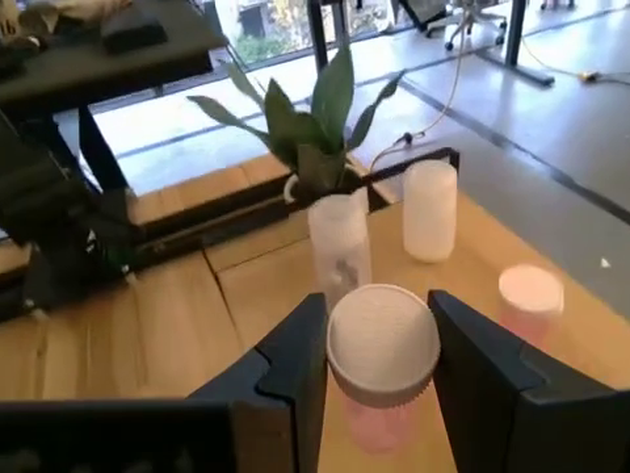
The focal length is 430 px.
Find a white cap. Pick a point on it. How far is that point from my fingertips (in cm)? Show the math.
Where the fingertips would meet: at (380, 310), depth: about 10.9 cm
White cap: at (385, 347), depth: about 9.1 cm
Forward = object depth - fingertip depth = 9.1 - 10.9 = -1.8 cm
Right of the fingertips: about -0.1 cm
Down from the fingertips: about 0.5 cm
Straight-line distance = sqrt(forward^2 + right^2 + down^2) = sqrt((-1.8)^2 + (-0.1)^2 + 0.5^2) = 1.9 cm
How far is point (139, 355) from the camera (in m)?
0.442
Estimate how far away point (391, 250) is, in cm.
30.1
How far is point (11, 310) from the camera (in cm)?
49.9
